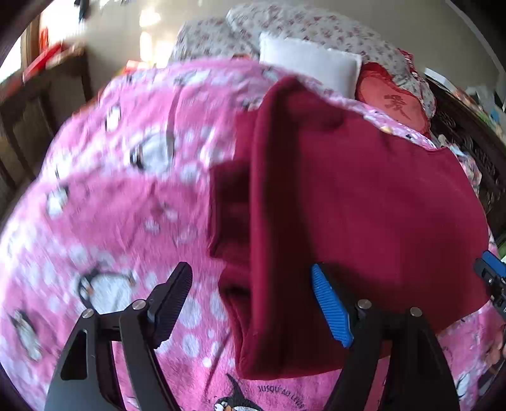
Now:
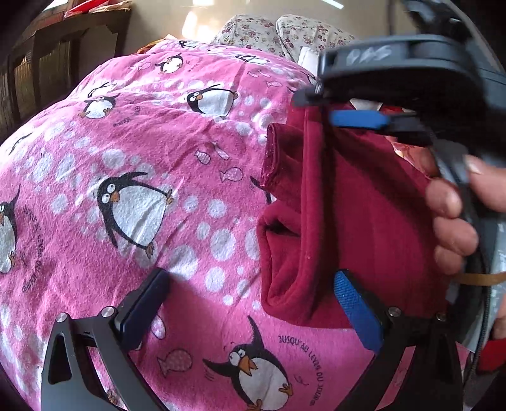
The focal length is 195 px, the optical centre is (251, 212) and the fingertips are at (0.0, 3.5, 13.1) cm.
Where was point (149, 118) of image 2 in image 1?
[97, 200]
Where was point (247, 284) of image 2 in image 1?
[220, 345]
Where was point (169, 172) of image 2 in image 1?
[125, 254]
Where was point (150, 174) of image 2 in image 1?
[110, 261]
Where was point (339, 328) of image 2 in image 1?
[321, 373]
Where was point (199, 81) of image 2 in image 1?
[137, 132]
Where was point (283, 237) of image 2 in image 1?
[244, 298]
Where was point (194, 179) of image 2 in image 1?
[148, 254]
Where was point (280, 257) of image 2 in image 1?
[246, 317]
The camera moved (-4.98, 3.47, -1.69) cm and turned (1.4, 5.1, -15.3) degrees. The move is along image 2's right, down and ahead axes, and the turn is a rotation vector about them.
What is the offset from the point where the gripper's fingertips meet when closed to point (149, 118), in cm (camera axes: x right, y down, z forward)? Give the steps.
In image 1: (97, 200)
Lens distortion: too large to triangulate
Estimated depth ≈ 13.6 cm
Right of the camera ≈ -8.8 cm
Down from the camera ≈ -8.1 cm
Offset = (right, down, depth) - fingertips = (-8.8, -8.1, 13.6) - (0.0, 3.5, 13.1) = (-8.8, -11.6, 0.5) cm
Is that point where the fingertips would close? no
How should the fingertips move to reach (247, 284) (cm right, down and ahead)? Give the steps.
In image 1: (220, 345)
Lens distortion: too large to triangulate
Estimated depth ≈ 11.5 cm
Right of the camera ≈ -0.3 cm
Down from the camera ≈ 4.4 cm
Offset = (right, down, depth) - fingertips = (-0.3, 4.4, 11.5) - (0.0, 3.5, 13.1) = (-0.3, 0.9, -1.6) cm
Is that point where the fingertips would close? yes
